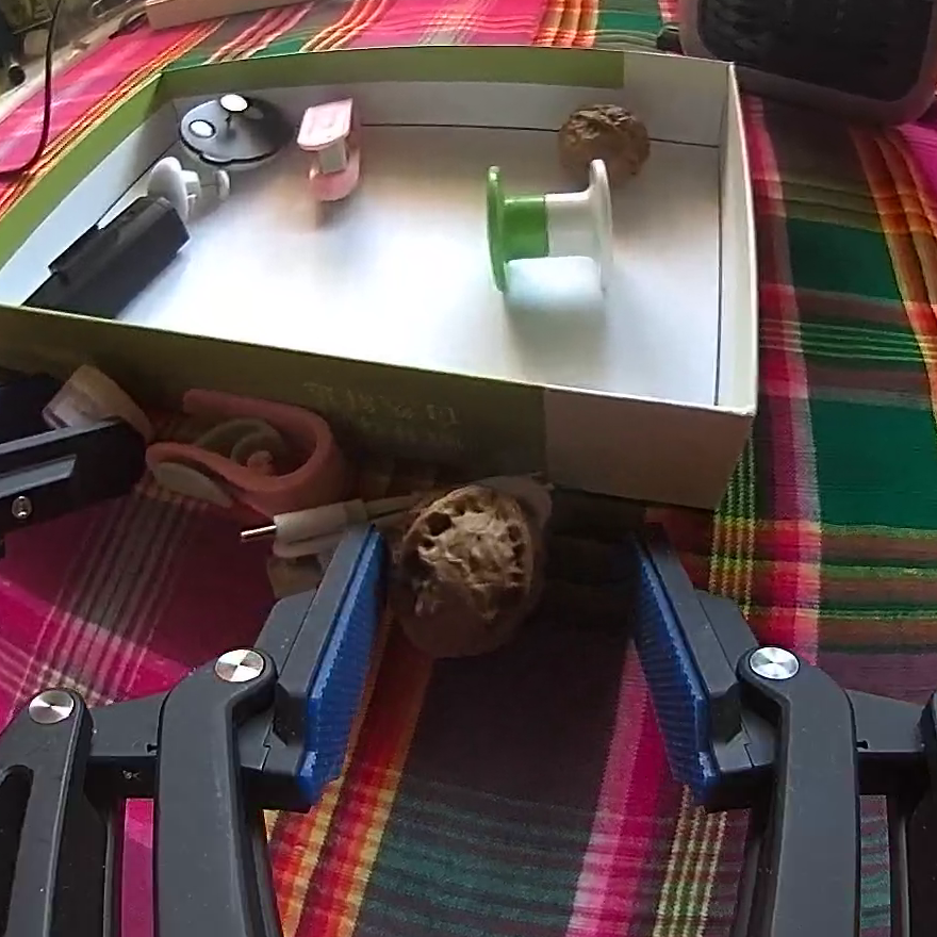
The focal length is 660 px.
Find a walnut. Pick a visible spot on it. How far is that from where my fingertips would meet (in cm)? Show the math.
Where the fingertips would meet: pixel (503, 555), depth ≈ 12.9 cm
Walnut: pixel (607, 133), depth ≈ 18.7 cm
Forward = object depth - fingertip depth = 18.7 - 12.9 = 5.8 cm
Right of the fingertips ≈ 3.2 cm
Down from the fingertips ≈ -10.9 cm
Distance = √(forward² + right² + down²) = √(5.8² + 3.2² + (-10.9)²) = 12.8 cm
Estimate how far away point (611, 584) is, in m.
0.12
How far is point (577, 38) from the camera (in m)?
0.29
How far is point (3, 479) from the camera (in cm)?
10.5
